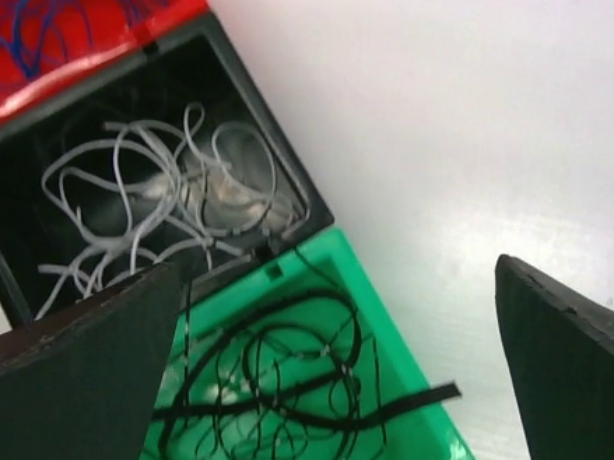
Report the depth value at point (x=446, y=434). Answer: 23.4 centimetres.
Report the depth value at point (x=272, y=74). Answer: 33.5 centimetres.
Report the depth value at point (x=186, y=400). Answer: 30.0 centimetres.
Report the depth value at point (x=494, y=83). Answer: 32.0 centimetres.
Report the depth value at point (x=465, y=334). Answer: 31.0 centimetres.
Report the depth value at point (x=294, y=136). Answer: 33.0 centimetres.
